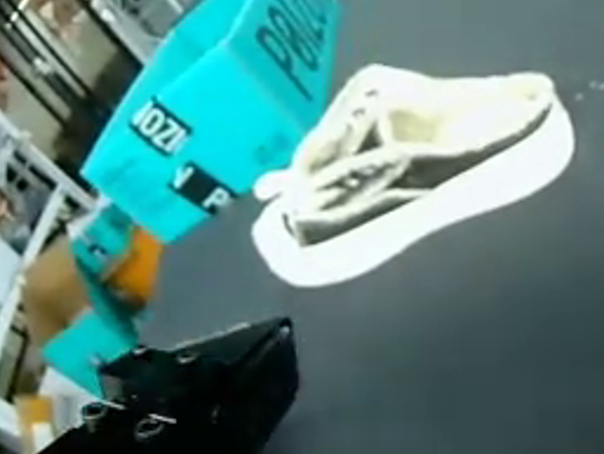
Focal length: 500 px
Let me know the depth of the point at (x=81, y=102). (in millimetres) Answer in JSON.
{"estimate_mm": 3372}
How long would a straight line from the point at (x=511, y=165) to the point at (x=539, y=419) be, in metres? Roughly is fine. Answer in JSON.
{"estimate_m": 0.16}
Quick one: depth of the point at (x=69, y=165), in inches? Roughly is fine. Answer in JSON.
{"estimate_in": 126}
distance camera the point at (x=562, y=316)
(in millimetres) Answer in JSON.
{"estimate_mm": 245}
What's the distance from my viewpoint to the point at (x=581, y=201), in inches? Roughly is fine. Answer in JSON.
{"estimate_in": 11}
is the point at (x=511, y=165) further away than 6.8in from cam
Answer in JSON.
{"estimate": true}
